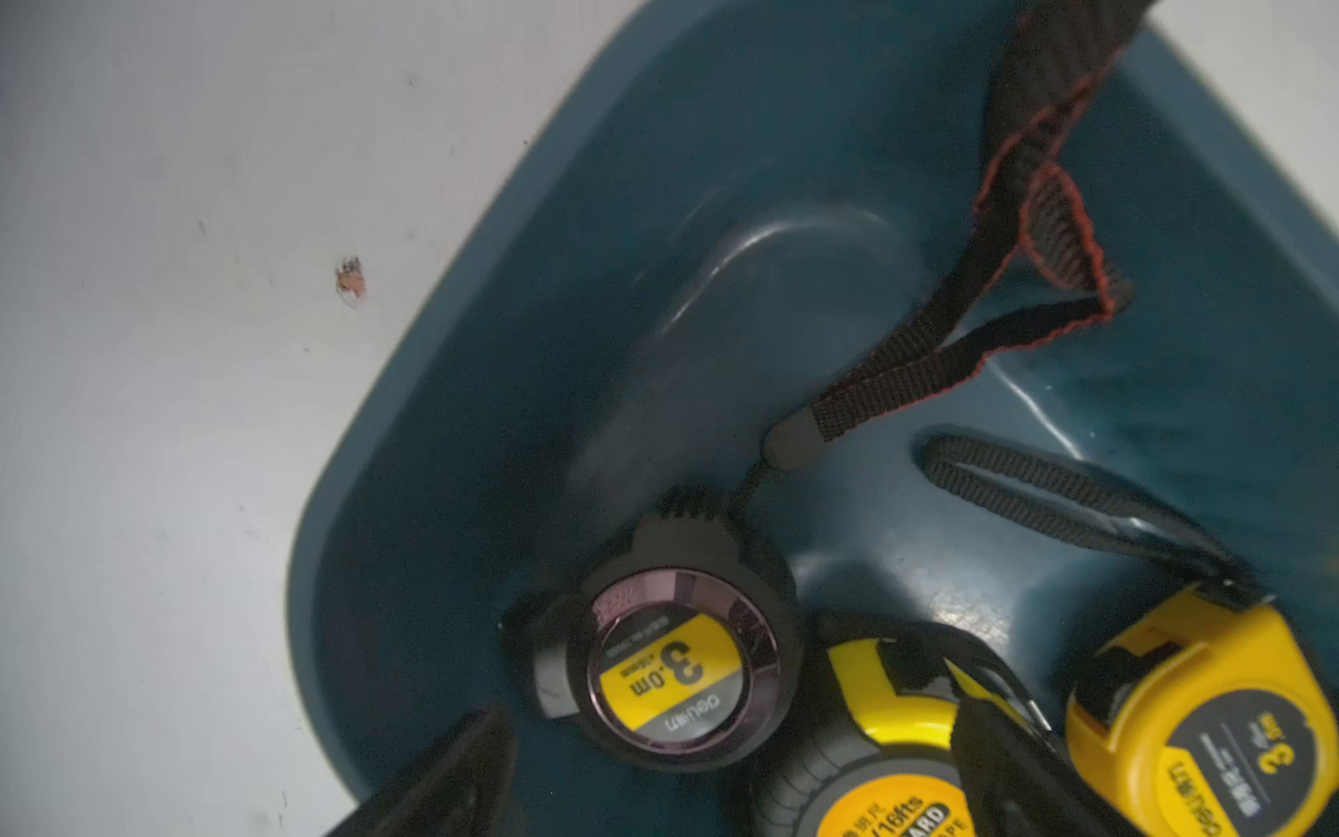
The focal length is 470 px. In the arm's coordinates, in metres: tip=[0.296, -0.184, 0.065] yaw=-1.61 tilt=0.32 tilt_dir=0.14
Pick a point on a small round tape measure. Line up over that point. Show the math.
Small round tape measure: pixel (662, 652)
Going straight down, the gripper lands at: (700, 631)
Gap right in the image ≈ -0.010 m
Gap up in the image ≈ -0.006 m
Image right, in the arm's axes = (cos(yaw), sin(yaw)) = (cos(-1.61), sin(-1.61)) = (-0.039, -0.999)
Image up, in the arm's axes = (-sin(yaw), cos(yaw)) = (0.999, -0.039)
Move = gap right × image right + gap up × image up = -0.010 × (-0.039, -0.999) + (-0.006) × (0.999, -0.039) = (-0.006, 0.010) m
Goal = tip + move = (0.296, -0.184) + (-0.006, 0.010) = (0.290, -0.174) m
Length of the move = √((-0.006)² + 0.010²) = 0.012 m
Lined up to begin with (within 0.02 m)? 0.012 < 0.02, so yes
